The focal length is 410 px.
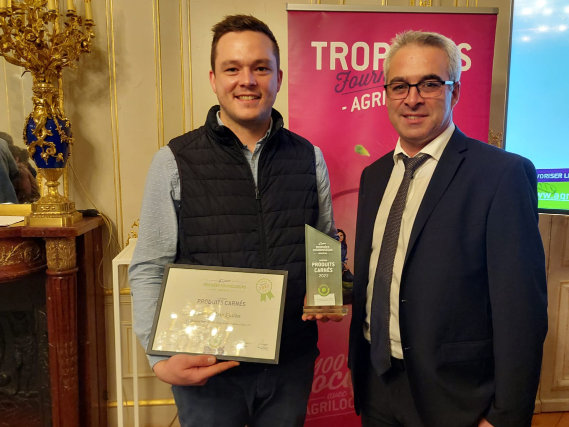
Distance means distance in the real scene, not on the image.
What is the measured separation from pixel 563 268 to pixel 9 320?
10.5 ft

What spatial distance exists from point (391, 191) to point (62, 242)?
159 cm

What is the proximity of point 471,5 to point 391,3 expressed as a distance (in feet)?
1.59

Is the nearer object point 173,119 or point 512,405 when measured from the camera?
point 512,405

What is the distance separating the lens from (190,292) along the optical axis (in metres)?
1.12

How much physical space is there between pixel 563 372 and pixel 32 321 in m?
3.16

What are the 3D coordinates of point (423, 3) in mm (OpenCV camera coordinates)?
(797, -1199, 2305)

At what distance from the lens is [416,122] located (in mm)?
1113

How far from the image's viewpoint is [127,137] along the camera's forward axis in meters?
2.34

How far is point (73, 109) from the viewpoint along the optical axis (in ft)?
7.53

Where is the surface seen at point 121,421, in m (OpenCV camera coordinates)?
(-0.78, 1.00, 1.99)

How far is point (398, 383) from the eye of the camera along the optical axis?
1143mm

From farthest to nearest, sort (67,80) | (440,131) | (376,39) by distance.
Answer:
(67,80) > (376,39) > (440,131)

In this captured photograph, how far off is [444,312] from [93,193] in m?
2.03

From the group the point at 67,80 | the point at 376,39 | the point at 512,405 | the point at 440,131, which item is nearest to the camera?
the point at 512,405

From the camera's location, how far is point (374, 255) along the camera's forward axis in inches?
48.4

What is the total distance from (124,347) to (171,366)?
1.55m

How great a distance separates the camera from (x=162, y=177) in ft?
3.93

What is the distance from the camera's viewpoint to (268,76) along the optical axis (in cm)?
119

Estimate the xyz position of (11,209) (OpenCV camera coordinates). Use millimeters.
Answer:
(-1384, -20, 2158)

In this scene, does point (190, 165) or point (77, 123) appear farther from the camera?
point (77, 123)

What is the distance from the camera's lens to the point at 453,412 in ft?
3.36

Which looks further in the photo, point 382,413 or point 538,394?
point 538,394
